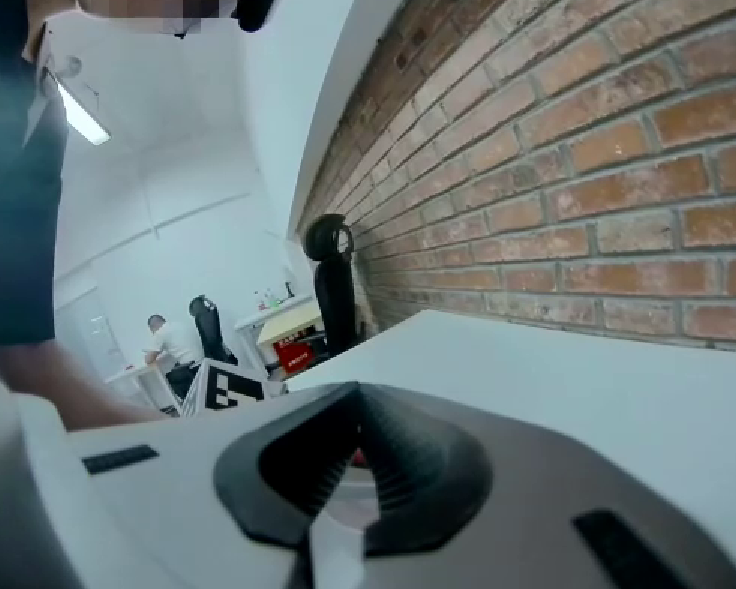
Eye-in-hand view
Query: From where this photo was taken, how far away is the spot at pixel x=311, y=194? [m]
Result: 1.319 metres
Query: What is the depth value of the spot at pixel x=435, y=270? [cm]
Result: 59.5 centimetres
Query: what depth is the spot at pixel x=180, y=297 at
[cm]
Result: 201.1 centimetres
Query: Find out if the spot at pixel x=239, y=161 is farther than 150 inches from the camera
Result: No
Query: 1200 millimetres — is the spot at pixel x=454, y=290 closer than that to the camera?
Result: Yes
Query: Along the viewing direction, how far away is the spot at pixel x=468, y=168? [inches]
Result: 14.6 inches
